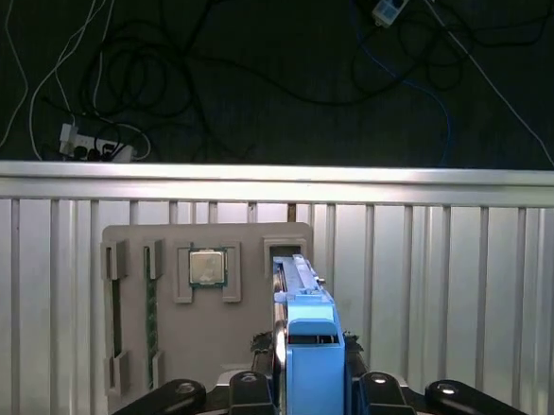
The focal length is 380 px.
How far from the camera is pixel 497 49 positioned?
1.188 metres

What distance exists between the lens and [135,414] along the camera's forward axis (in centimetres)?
9.2

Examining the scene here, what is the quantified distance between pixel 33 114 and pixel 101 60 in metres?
0.278

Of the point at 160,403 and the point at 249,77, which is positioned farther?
the point at 249,77

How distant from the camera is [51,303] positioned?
37.4 cm

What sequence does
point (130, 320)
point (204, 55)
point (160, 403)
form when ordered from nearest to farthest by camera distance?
1. point (160, 403)
2. point (130, 320)
3. point (204, 55)

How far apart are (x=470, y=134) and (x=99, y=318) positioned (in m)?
1.193

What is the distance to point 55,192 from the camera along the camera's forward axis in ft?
1.226

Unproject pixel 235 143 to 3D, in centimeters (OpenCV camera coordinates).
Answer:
(-12.8, -20.1, 117.7)

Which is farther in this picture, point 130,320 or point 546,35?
point 546,35

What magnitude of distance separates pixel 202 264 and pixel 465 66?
3.883 feet

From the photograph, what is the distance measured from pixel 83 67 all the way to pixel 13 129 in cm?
30.0

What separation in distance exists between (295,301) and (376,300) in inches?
10.00

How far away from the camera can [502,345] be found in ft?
1.249

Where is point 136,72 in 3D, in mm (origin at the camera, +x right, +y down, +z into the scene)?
(-442, -426, 1180)

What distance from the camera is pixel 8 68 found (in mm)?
1192

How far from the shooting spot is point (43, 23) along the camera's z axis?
46.79 inches

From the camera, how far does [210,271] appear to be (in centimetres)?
35.7

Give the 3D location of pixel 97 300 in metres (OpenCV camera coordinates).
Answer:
(-0.180, 0.093, 0.375)

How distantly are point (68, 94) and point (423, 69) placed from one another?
3.707ft

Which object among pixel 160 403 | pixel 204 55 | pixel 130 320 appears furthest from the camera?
pixel 204 55

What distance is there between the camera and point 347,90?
118.2 centimetres
